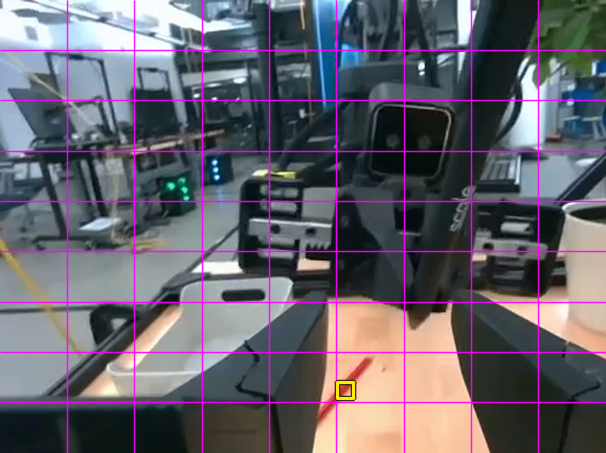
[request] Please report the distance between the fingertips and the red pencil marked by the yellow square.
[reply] 35.9 centimeters.
